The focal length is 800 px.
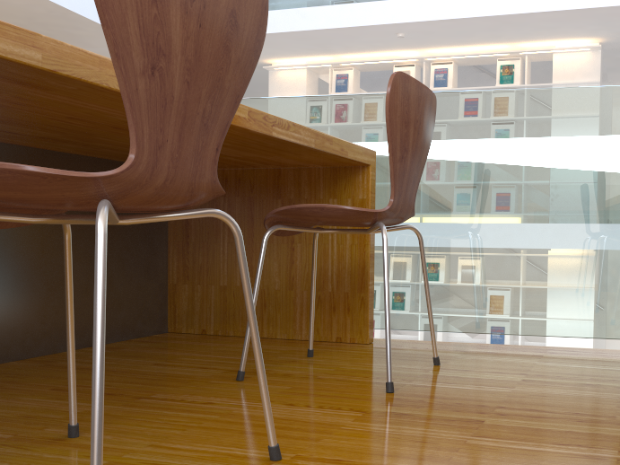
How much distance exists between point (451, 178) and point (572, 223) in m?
0.40

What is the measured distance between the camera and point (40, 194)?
0.89 m

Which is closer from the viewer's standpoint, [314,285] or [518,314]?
[314,285]

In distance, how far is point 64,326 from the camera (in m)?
2.28

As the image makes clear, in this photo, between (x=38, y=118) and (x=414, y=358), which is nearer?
(x=38, y=118)

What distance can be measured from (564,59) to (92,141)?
273 inches

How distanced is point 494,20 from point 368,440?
6.57 metres

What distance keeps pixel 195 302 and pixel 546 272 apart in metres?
1.16

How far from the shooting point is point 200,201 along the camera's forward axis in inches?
42.8

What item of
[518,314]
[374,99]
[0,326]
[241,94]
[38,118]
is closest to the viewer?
[241,94]

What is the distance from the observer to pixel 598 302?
2.37 metres

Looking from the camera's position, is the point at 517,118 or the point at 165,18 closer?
the point at 165,18

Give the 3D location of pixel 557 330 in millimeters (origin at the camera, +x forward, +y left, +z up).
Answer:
(2404, -766, -303)

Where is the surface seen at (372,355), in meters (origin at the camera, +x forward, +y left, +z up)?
(2.24, -0.18, -0.35)

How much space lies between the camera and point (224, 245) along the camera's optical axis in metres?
2.66

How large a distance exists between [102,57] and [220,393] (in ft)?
2.41

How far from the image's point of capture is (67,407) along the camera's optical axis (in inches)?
60.2

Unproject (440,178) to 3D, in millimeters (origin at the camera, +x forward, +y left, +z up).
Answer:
(2528, -415, 173)

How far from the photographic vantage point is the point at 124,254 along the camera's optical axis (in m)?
2.53

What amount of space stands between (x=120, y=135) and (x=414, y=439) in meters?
1.02

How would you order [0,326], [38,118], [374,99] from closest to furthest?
[38,118], [0,326], [374,99]

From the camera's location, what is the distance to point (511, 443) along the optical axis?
1.25 meters

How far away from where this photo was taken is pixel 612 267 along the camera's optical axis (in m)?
2.36
